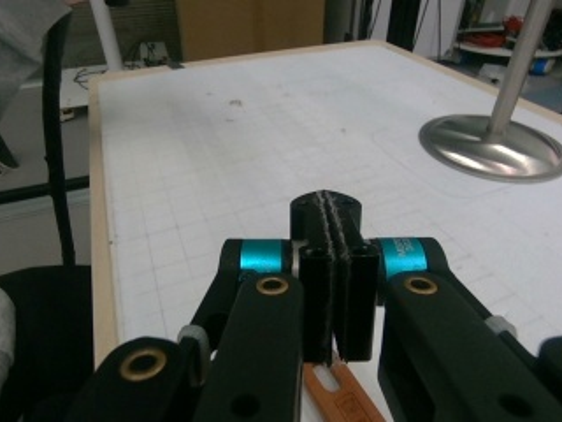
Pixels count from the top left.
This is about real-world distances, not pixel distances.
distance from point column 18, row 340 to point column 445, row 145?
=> Somewhere around 18.1 inches.
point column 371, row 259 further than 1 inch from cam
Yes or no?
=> yes
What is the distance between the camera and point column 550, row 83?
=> I'd say 93.1 inches.
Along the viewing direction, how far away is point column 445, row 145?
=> Looks like 15.6 inches.
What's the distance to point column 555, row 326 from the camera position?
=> Looks like 8.9 inches.
